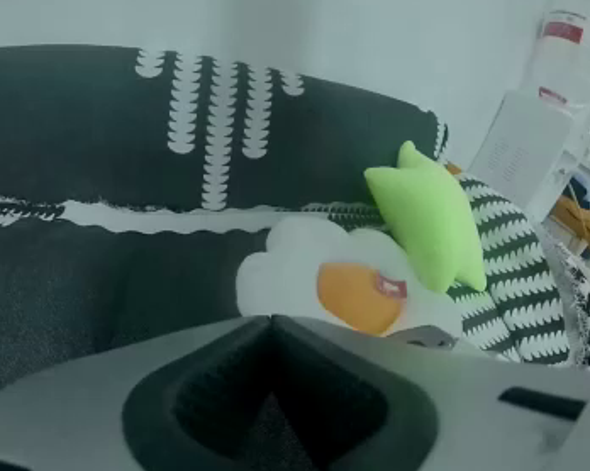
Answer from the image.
### how far away is the spot at pixel x=173, y=38 from the camera in this shot
348 millimeters

### Guess how far the spot at pixel x=66, y=17 is from the lens.
245 millimeters

### Which has the larger depth value, the spot at pixel x=319, y=144 or the spot at pixel x=109, y=339?
The spot at pixel x=319, y=144

